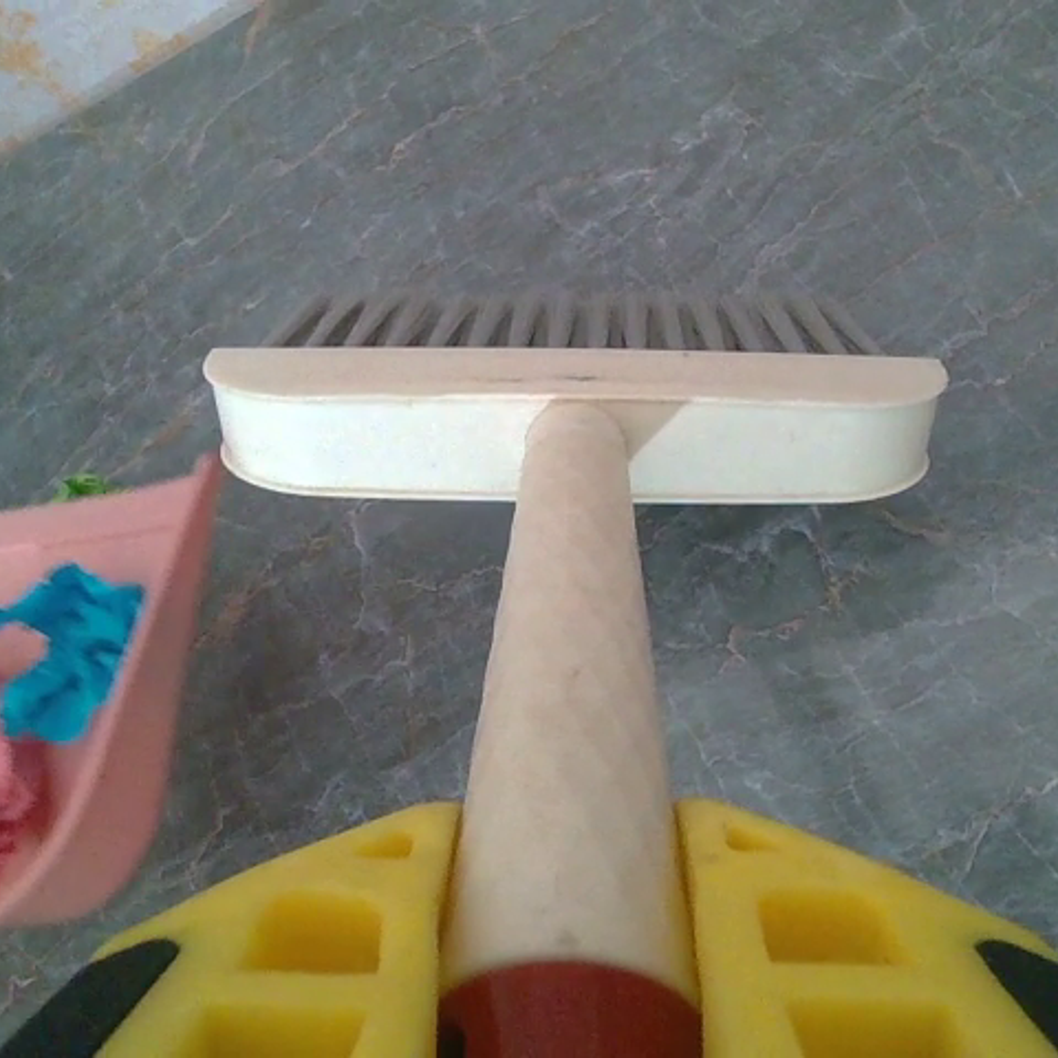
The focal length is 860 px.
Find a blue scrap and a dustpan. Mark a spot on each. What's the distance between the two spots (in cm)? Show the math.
Blue scrap: pixel (87, 616), depth ≈ 23.3 cm
Dustpan: pixel (146, 538), depth ≈ 24.1 cm
Gap across the image ≈ 2.4 cm
Depth gap = 24.1 - 23.3 = 0.8 cm
Straight-line distance = √(gap across the image² + depth gap²) = √(2.4² + 0.8²) = 2.5 cm
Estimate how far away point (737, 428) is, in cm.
17.1
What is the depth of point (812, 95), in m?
0.291
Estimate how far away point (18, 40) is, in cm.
49.7
